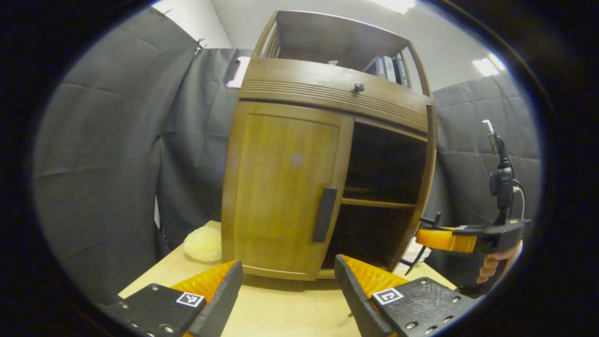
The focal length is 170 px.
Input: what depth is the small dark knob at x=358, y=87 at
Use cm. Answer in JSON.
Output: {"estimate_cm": 38.0}
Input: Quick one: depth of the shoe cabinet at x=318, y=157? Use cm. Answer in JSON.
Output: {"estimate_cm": 39.5}
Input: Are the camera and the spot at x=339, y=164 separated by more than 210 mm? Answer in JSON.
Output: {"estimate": true}
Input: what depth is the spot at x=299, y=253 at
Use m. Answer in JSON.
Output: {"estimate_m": 0.412}
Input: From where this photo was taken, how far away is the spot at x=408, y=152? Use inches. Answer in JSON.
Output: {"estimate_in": 21.8}
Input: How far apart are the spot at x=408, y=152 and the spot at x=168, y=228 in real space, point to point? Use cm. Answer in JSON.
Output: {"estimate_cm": 141.6}
